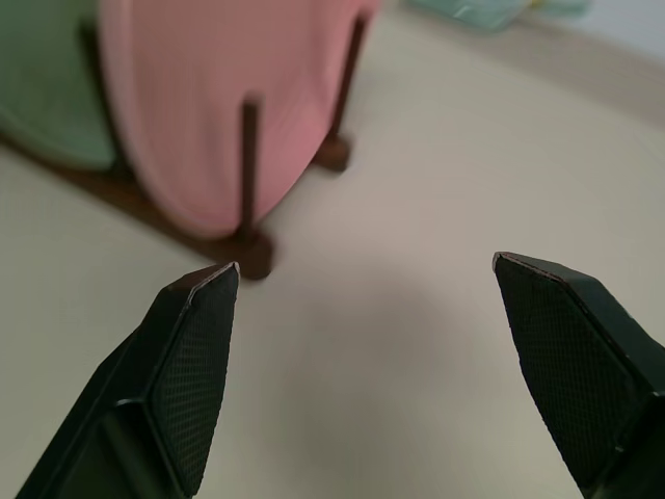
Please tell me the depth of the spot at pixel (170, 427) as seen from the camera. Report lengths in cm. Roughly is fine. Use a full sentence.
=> The spot at pixel (170, 427) sits 6 cm from the camera.
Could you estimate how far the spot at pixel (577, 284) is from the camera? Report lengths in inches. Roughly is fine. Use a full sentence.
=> The distance from the camera to the spot at pixel (577, 284) is 3 in.
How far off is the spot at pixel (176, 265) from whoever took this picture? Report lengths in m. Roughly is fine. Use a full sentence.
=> The z-distance from the camera to the spot at pixel (176, 265) is 0.21 m.
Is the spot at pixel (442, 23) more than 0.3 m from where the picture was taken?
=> yes
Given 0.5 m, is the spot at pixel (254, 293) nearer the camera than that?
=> yes
